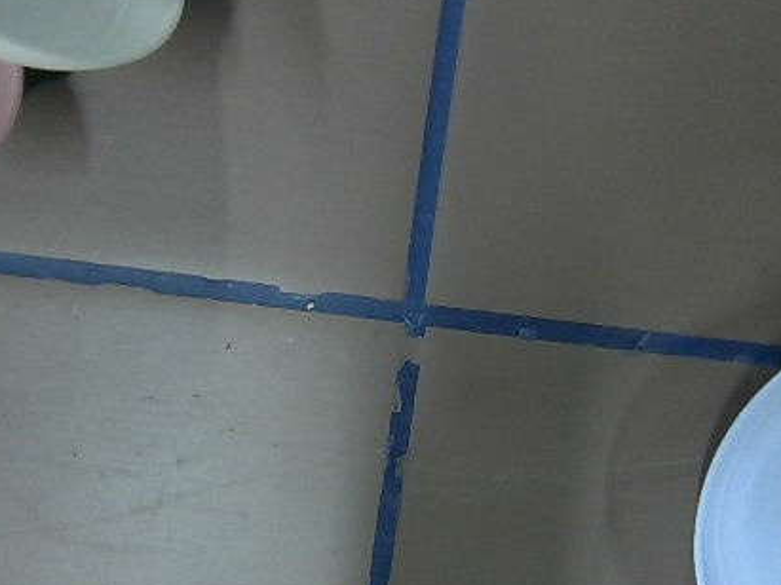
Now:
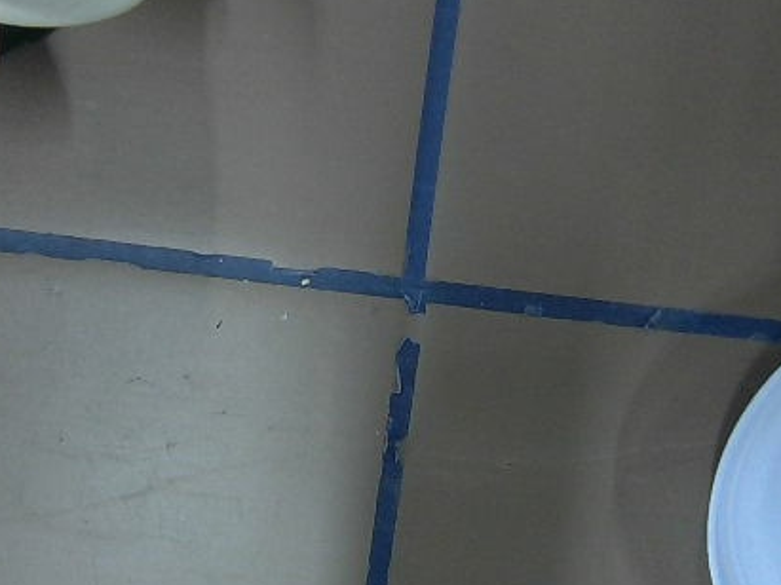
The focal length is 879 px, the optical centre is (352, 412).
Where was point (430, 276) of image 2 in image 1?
[429, 300]
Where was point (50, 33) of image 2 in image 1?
[74, 74]
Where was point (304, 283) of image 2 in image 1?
[309, 307]
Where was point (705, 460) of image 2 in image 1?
[693, 477]
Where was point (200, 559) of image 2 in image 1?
[208, 571]
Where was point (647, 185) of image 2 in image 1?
[634, 215]
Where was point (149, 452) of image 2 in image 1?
[159, 468]
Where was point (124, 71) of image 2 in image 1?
[140, 107]
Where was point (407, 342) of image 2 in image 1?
[408, 364]
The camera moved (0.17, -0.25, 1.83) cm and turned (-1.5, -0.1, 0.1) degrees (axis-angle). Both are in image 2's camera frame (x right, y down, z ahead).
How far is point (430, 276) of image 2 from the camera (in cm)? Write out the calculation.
Same point in image 1: (429, 300)
Lens distortion: small
Corrected for the turn = (429, 300) rotated by (1.5, 0.1, -0.1) degrees = (431, 276)
Shift in x = 431 - 430 = 1 px, too small to triangulate
Depth by eye ≈ 38.5 cm
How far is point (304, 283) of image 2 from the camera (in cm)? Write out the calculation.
Same point in image 1: (309, 307)
Lens distortion: small
Corrected for the turn = (309, 307) rotated by (1.5, 0.1, -0.1) degrees = (310, 284)
Shift in x = 310 - 304 = 6 px, too small to triangulate
Depth by eye ≈ 38.6 cm
